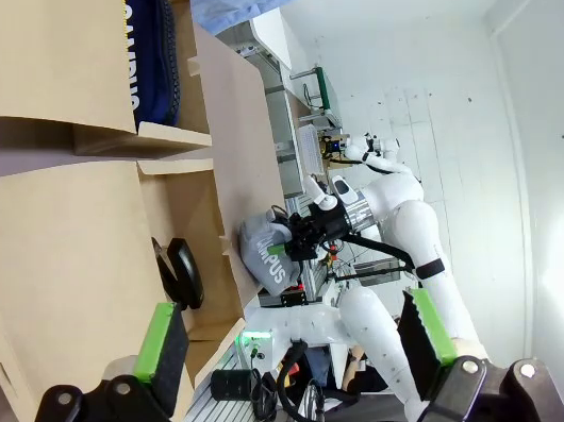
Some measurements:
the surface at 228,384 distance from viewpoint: 85.1 centimetres.
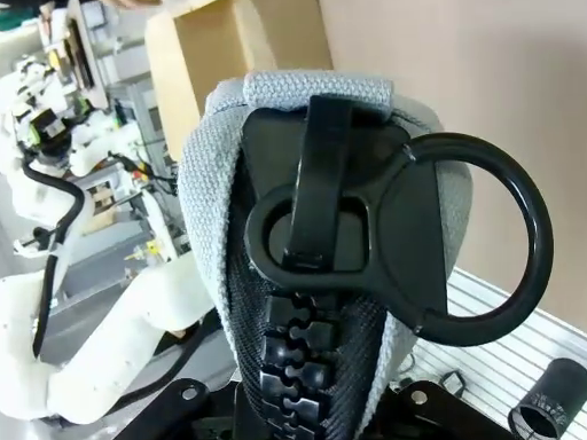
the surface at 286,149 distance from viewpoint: 8.5 centimetres.
